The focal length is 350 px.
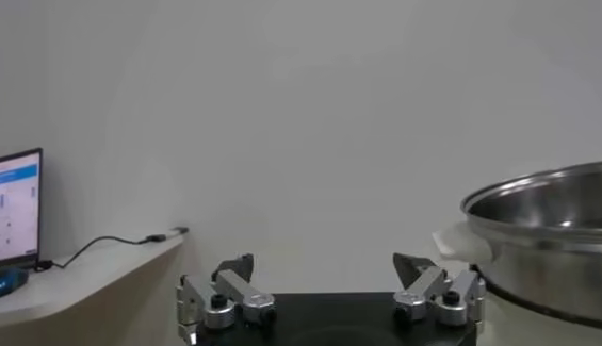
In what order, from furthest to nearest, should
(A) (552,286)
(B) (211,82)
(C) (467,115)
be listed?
(B) (211,82) > (C) (467,115) > (A) (552,286)

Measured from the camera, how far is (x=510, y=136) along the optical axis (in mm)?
636

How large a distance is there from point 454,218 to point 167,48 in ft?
2.179

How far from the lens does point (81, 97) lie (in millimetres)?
756

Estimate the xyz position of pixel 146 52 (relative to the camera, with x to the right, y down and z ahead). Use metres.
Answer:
(-0.319, -0.248, 0.728)

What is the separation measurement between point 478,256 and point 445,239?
44mm

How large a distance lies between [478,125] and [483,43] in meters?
0.148

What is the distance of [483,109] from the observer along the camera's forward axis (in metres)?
0.640

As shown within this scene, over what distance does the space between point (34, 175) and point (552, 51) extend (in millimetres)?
1054

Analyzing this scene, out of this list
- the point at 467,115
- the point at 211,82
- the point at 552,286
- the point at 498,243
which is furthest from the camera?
the point at 211,82

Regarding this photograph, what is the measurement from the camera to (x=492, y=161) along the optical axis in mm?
644

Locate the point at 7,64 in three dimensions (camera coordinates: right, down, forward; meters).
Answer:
(-0.647, -0.240, 0.779)

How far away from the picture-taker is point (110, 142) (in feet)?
2.468

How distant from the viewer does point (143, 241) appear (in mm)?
669

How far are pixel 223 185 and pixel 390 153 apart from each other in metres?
0.341

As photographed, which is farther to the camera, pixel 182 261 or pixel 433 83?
pixel 182 261

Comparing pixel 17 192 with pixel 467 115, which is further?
pixel 17 192

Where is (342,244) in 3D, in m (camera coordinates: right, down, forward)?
(0.083, 0.142, 0.696)

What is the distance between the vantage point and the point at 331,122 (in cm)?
68.1

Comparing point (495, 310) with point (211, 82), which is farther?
point (211, 82)

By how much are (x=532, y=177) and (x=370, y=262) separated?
0.340m

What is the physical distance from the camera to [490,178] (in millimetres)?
647

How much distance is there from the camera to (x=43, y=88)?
2.523 ft
